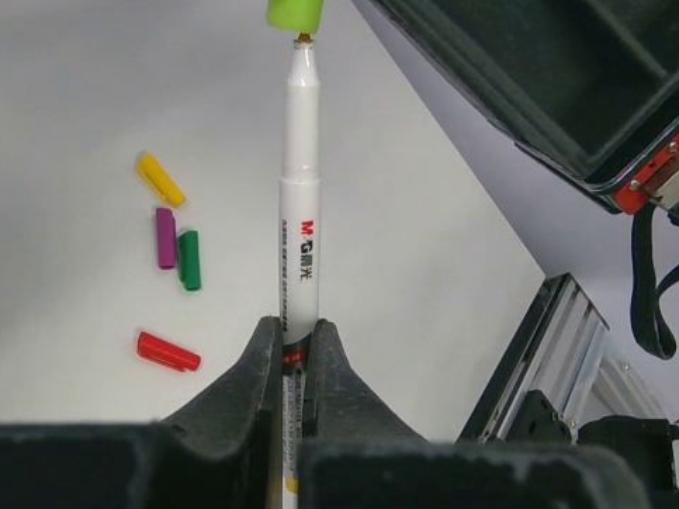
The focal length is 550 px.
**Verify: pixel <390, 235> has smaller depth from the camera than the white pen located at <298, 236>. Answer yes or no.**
no

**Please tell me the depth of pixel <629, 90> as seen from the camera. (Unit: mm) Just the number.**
113

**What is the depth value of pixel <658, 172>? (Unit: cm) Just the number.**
11.4

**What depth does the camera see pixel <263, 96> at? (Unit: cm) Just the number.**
48.0

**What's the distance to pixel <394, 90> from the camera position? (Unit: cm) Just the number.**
60.8

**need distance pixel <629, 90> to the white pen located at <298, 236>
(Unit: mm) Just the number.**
76

